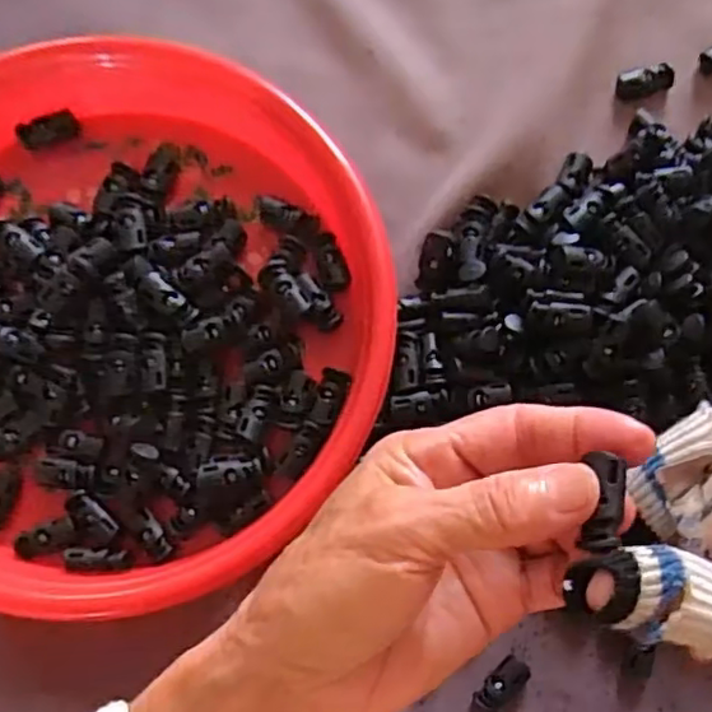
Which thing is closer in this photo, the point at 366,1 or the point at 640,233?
the point at 640,233

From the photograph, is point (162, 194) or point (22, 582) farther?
point (162, 194)

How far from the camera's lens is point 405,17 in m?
0.401

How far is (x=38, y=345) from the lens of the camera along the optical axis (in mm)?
362

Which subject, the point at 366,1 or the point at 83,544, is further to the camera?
the point at 366,1

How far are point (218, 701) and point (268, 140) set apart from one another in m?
0.263

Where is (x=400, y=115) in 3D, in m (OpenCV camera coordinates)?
(0.025, -0.117, 0.390)

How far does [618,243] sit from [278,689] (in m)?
0.233

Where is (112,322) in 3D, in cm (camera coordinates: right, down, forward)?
(-10.6, -1.2, 35.8)

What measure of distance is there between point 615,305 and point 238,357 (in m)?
0.173

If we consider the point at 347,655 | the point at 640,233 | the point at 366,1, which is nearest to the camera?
the point at 347,655

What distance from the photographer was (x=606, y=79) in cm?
37.6

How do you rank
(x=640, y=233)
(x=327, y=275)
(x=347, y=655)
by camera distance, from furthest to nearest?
(x=327, y=275) → (x=640, y=233) → (x=347, y=655)

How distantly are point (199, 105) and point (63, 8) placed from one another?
0.310ft

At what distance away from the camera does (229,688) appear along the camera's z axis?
8.04 inches

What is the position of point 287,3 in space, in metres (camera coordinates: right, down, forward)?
(-0.031, -0.175, 0.414)

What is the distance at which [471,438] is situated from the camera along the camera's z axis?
0.725 feet

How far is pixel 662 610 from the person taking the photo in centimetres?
17.7

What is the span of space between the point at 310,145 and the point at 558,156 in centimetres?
11.8

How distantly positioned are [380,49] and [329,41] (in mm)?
26

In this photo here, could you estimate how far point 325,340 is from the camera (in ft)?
1.180

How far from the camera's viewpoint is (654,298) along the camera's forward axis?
1.035ft

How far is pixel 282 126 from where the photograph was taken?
1.223ft
